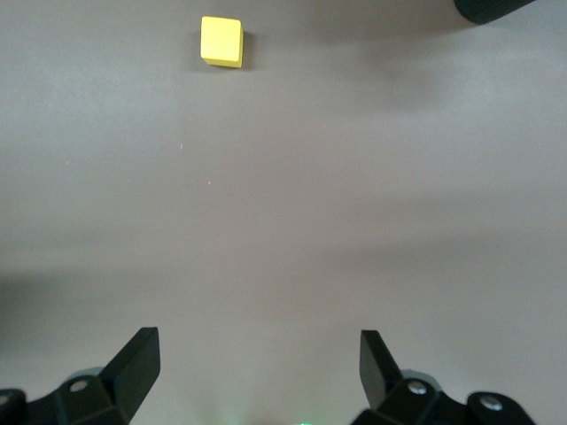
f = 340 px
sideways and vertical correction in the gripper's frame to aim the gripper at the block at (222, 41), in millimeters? 66 mm to the left; 246 mm up
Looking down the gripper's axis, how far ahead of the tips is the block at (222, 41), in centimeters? 30.0 cm
